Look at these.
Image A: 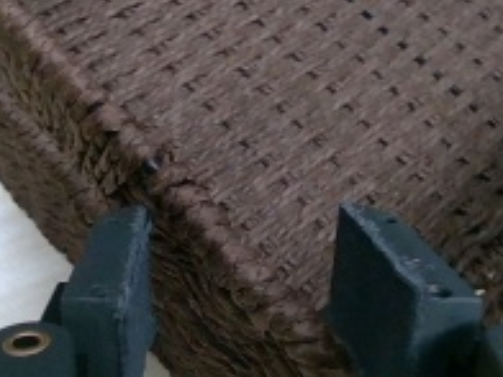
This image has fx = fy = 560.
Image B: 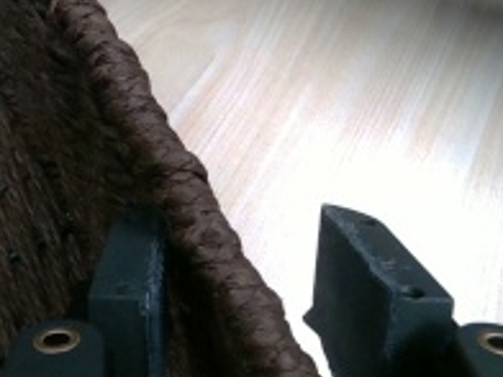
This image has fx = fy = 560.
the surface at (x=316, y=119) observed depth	10.0 inches
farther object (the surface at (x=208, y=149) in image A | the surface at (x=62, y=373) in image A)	the surface at (x=208, y=149) in image A
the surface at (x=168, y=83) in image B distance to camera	9.6 inches
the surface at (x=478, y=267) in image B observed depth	9.4 inches
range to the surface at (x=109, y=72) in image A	9.4 inches
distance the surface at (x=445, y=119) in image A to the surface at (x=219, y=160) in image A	4.3 inches
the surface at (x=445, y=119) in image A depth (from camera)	10.4 inches
